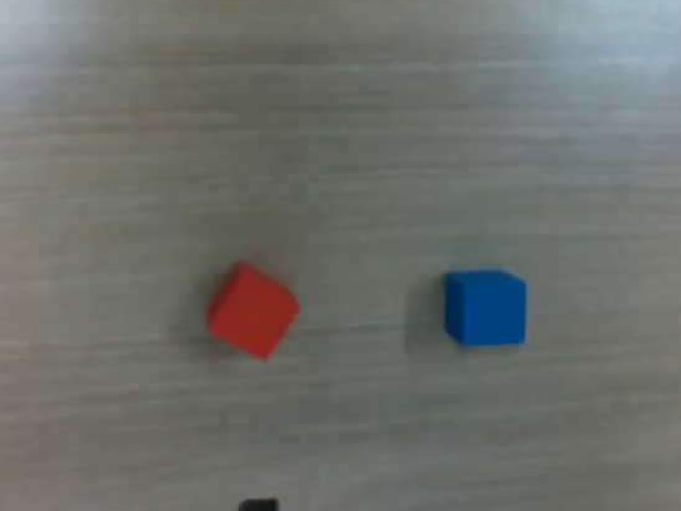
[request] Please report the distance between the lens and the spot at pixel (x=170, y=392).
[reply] 30.6 centimeters.
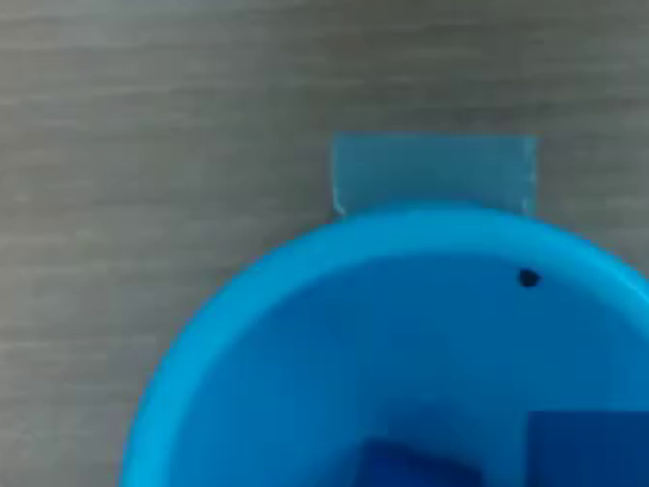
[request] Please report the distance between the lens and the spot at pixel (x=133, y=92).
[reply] 25.6 centimeters.
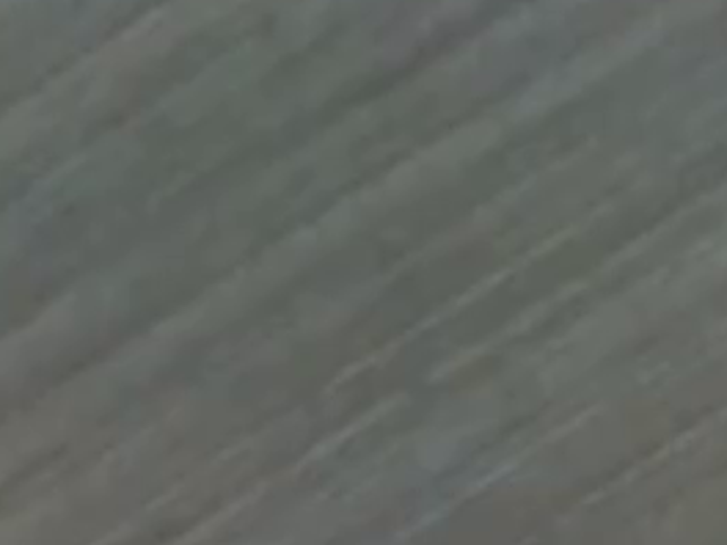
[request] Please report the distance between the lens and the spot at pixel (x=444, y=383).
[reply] 15.9 centimeters.
